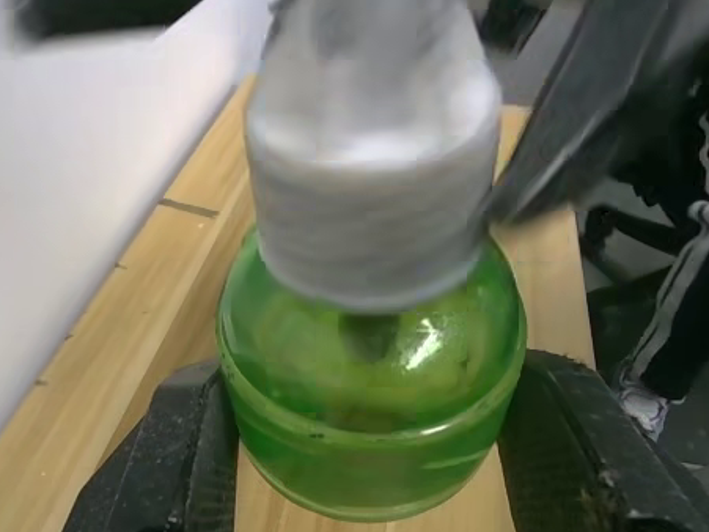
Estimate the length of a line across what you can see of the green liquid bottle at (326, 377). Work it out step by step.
True span: about 3.8 cm
Edges: (223, 374), (514, 384)
Apparent span = sqrt((514 - 223)^2 + (384 - 374)^2) = 291 px
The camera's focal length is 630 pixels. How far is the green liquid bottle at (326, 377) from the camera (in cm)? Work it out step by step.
Distance = focal length * true span / apparent span = 630 * 3.8 / 291 = 8.2 cm
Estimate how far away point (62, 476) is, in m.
0.273
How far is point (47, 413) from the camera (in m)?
0.298
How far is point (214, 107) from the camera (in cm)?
51.8
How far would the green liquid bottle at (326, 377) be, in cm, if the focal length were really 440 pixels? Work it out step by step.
Distance = focal length * true span / apparent span = 440 * 3.8 / 291 = 5.7 cm
